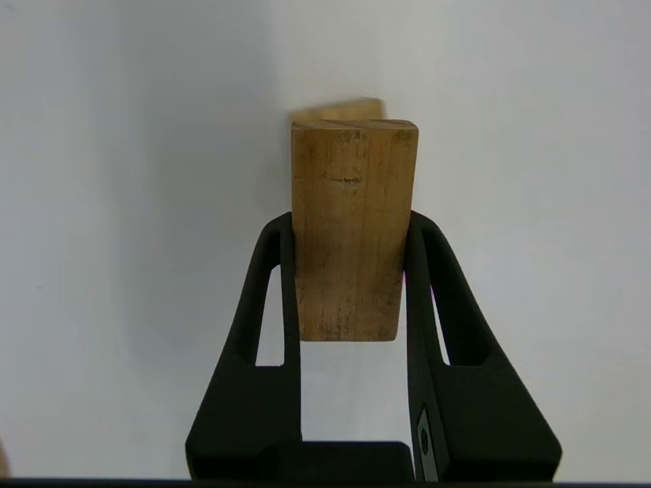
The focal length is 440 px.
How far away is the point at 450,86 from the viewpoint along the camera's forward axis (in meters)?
0.201

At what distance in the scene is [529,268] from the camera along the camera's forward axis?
0.233 meters

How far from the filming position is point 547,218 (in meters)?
0.226

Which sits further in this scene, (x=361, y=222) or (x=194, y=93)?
(x=194, y=93)

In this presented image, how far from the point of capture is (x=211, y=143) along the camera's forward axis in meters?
0.195

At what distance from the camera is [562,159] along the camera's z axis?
21.7cm

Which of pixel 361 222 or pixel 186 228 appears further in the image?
pixel 186 228

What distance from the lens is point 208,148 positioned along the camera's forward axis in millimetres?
195

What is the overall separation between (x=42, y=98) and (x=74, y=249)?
68mm

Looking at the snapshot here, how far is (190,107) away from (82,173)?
0.058 m

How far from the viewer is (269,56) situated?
0.187 metres

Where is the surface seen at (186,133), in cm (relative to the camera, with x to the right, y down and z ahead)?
(-6.2, -4.9, 19.2)

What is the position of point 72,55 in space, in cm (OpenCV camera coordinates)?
(-10.6, -7.9, 17.8)

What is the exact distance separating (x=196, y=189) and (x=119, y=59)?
63mm

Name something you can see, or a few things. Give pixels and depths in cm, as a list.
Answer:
- rectangular block (353,230): 12.1 cm
- arched block (337,109): 19.7 cm

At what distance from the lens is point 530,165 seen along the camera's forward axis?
0.216 m

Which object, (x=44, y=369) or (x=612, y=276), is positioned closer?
(x=44, y=369)

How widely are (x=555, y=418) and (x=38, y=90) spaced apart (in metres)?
0.321
